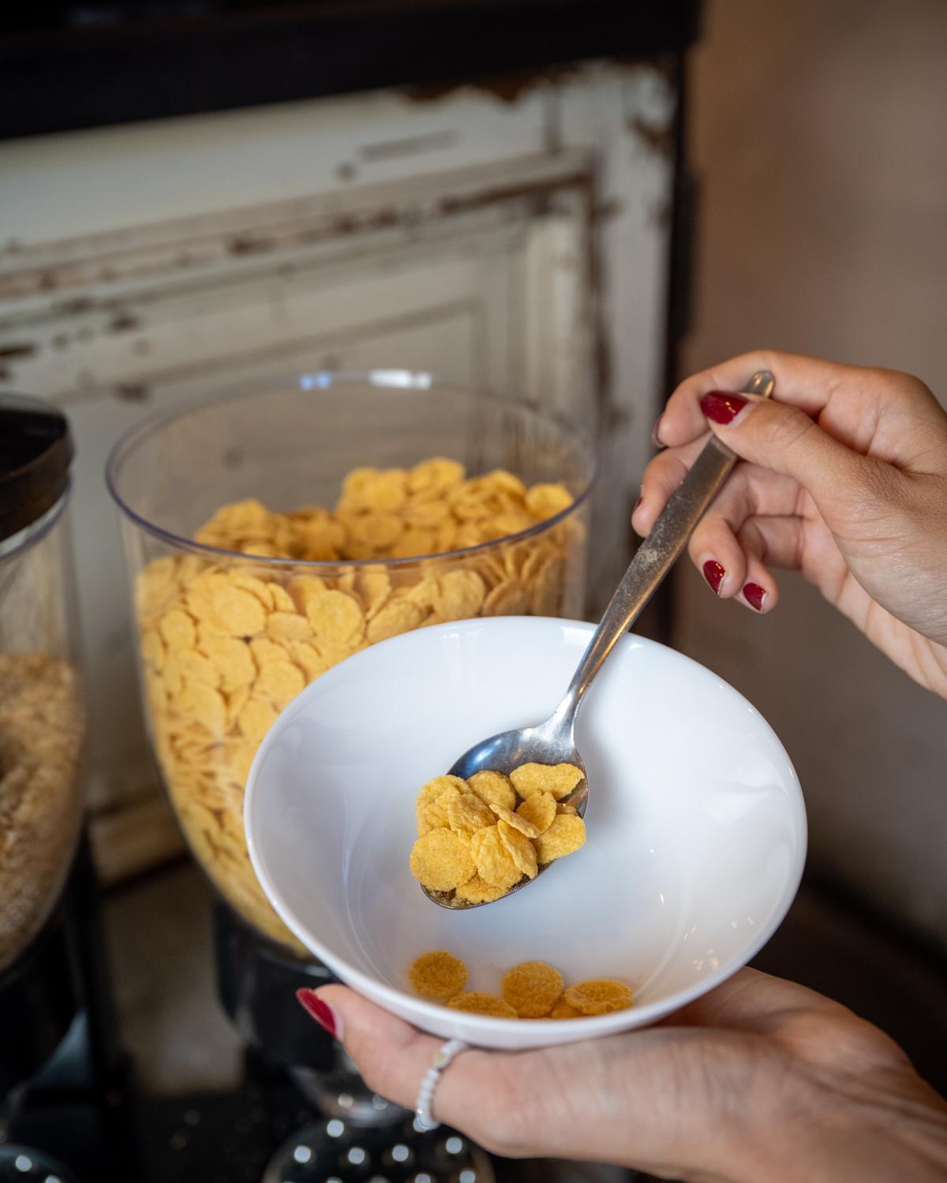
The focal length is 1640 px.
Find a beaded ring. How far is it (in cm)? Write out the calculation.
Pixel: (432, 1081)
Opposite edges: (417, 1128), (452, 1039)
Apparent size = √((452 - 417)² + (1128 - 1039)²) = 96 px
Real size ≈ 2.4 cm
Distance = focal length × real size / apparent size = 1640 × 2.4 / 96 = 41.0 cm
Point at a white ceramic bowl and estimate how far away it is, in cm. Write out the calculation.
Pixel: (591, 905)
Opposite edges: (250, 801), (804, 844)
Apparent size = √((804 - 250)² + (844 - 801)²) = 556 px
Real size ≈ 15.0 cm
Distance = focal length × real size / apparent size = 1640 × 15.0 / 556 = 44.2 cm
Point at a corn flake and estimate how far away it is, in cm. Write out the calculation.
Pixel: (483, 1005)
Opposite edges: (451, 998), (515, 1012)
Apparent size = √((515 - 451)² + (1012 - 998)²) = 66 px
Real size ≈ 1.6 cm
Distance = focal length × real size / apparent size = 1640 × 1.6 / 66 = 39.8 cm
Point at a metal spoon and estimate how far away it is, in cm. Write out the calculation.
Pixel: (606, 636)
Opposite edges: (440, 905), (767, 371)
Apparent size = √((767 - 440)² + (905 - 371)²) = 626 px
Real size ≈ 17.6 cm
Distance = focal length × real size / apparent size = 1640 × 17.6 / 626 = 46.1 cm
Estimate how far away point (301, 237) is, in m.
0.64
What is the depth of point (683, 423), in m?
0.50
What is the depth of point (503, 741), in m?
0.46
